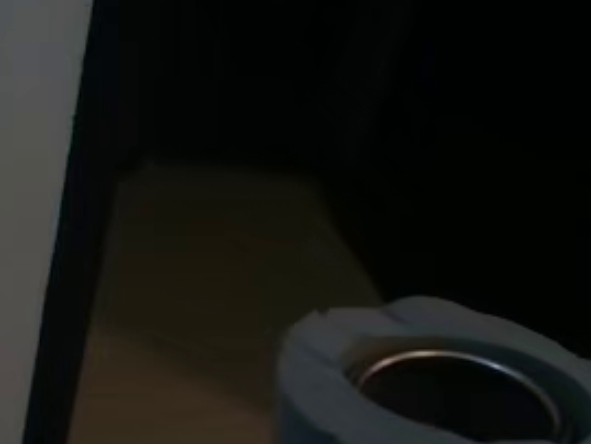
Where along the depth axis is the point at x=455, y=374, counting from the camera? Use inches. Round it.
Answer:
3 in.
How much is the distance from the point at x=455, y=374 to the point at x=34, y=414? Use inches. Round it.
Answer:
24 in.
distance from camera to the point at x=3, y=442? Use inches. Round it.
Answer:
25 in.
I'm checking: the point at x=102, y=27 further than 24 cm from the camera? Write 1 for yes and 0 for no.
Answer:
1
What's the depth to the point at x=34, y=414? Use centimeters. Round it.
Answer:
63 cm.
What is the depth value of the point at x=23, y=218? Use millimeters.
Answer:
550 mm.
